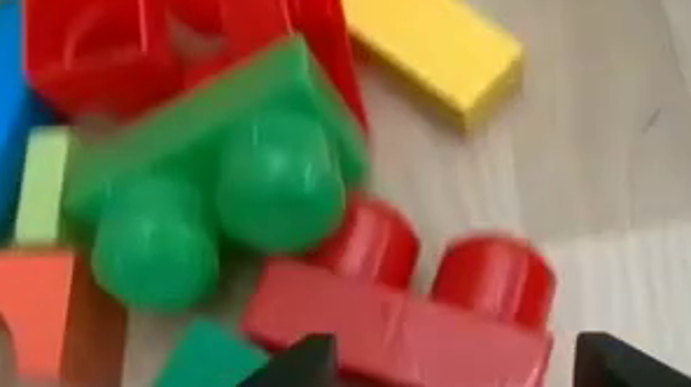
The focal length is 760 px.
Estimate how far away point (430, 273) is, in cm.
19.0
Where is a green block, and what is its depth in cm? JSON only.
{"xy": [215, 180], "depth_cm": 16.6}
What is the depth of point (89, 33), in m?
0.186
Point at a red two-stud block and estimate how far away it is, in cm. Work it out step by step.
Pixel: (405, 315)
Edge pixels: (280, 258), (550, 348)
Size in the image = sqrt((550 - 280)^2 + (348 - 258)^2) = 285 px
Real size: about 5.9 cm
Depth = focal length * real size / size in the image = 760 * 5.9 / 285 = 15.7 cm
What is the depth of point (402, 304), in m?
0.156
